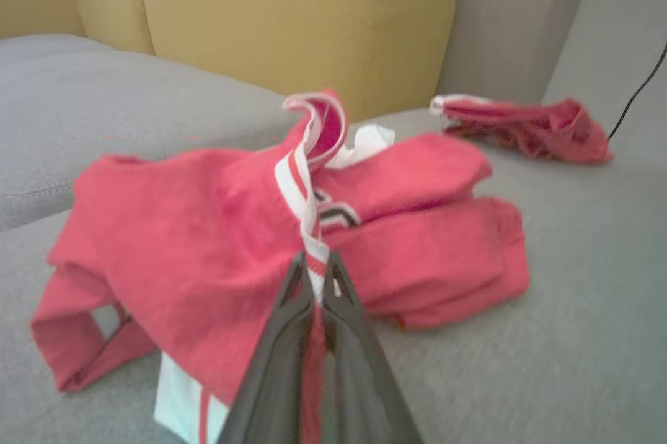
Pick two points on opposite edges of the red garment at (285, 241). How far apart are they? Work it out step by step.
True size: about 20.4 cm
Edge pixels: (31, 324), (481, 179)
Size in the image = sqrt((481 - 31)^2 + (324 - 179)^2) = 473 px
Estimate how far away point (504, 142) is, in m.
0.349
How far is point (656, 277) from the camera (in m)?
0.195
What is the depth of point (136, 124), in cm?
45.9
